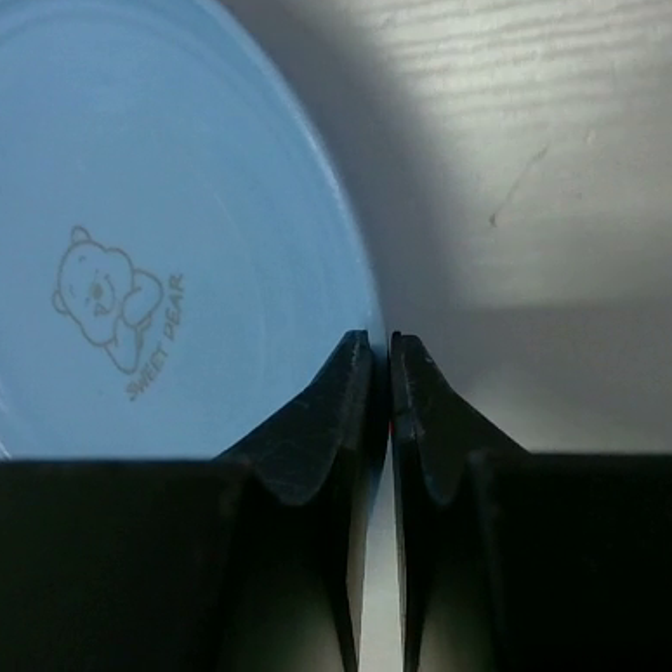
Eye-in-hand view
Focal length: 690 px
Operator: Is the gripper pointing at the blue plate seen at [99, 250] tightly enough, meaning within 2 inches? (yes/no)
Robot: no
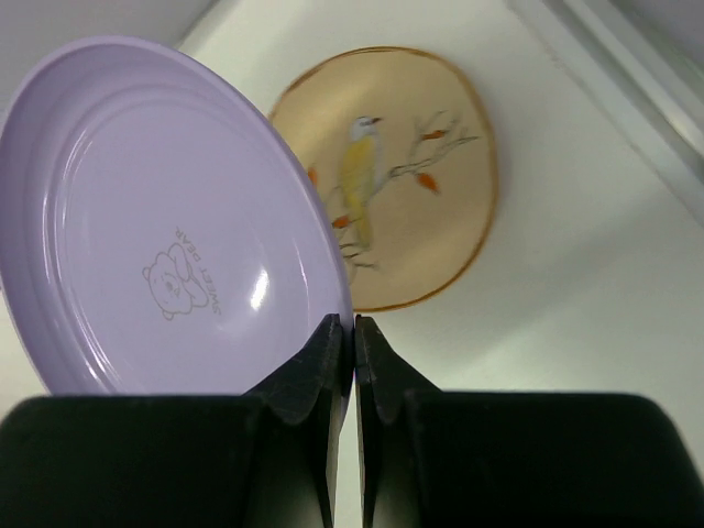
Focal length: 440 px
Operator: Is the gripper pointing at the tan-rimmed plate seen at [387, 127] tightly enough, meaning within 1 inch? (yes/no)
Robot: no
